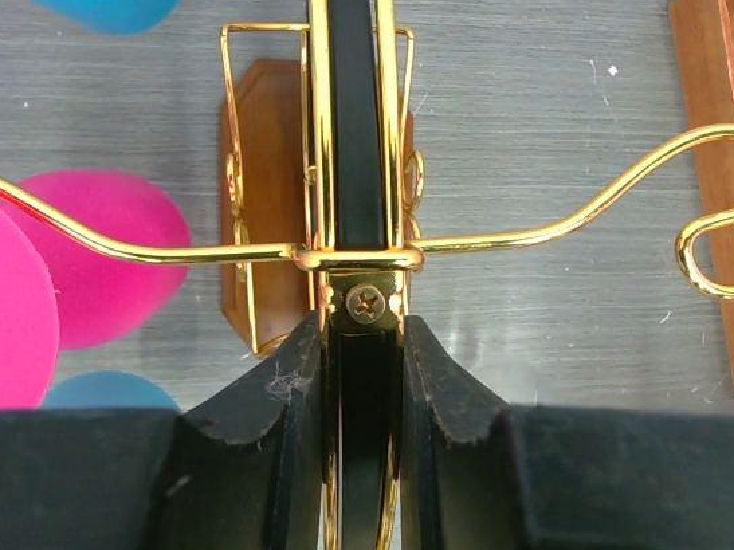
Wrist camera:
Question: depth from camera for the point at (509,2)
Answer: Estimated at 39.7 centimeters.

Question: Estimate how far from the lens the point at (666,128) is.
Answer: 42.7 centimeters.

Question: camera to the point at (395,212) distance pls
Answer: About 11.1 centimeters from the camera.

